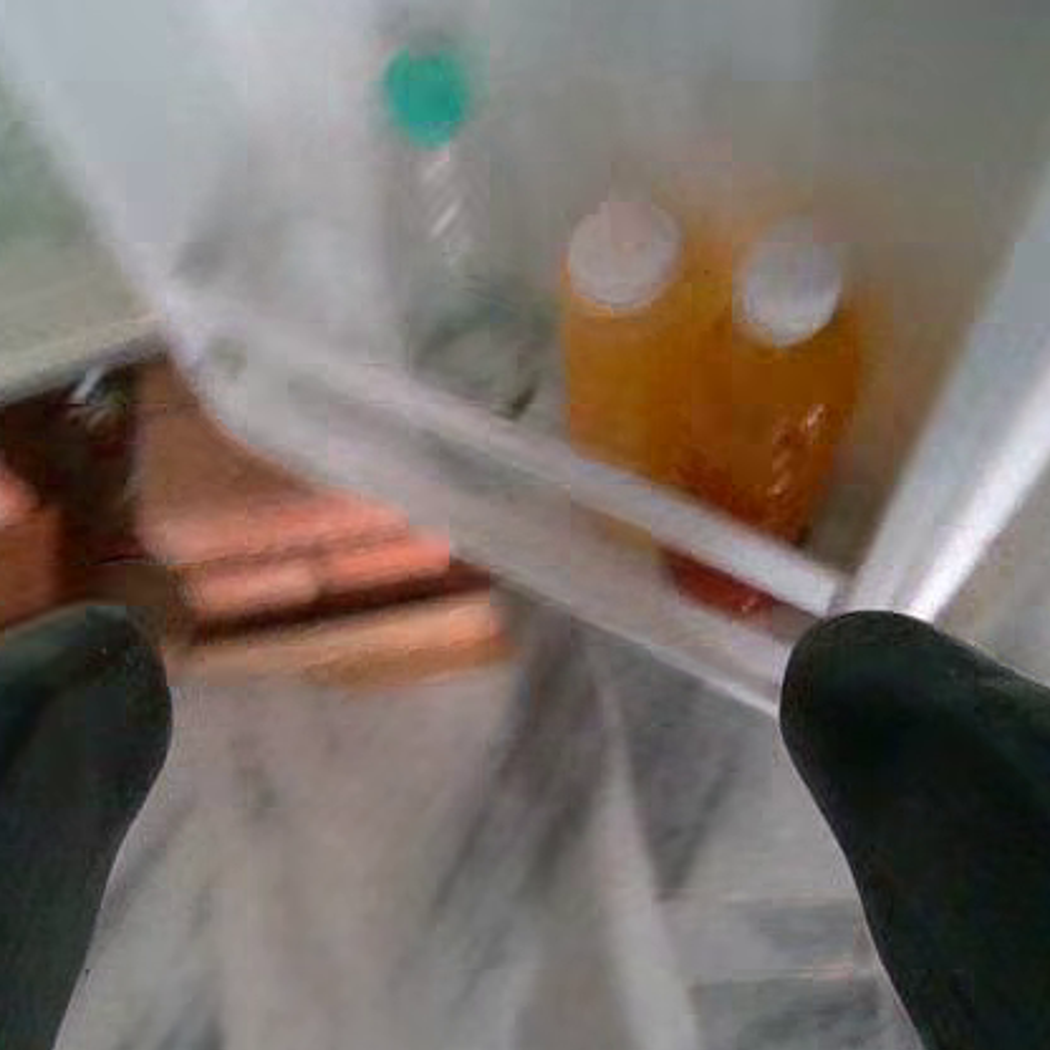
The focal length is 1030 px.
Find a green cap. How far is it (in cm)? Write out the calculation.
Location: (427, 82)
Endpoints: (386, 105), (467, 87)
Span in the image = √((467 - 386)² + (105 - 87)²) = 83 px
Real span ≈ 3.1 cm
Distance = focal length · real span / span in the image = 1030 · 3.1 / 83 = 38.5 cm
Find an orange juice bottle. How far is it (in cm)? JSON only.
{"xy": [781, 364], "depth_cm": 32.6}
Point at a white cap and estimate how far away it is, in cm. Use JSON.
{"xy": [624, 251], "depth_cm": 33.8}
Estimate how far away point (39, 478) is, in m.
0.860
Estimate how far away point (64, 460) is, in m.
0.909
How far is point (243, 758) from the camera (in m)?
0.787
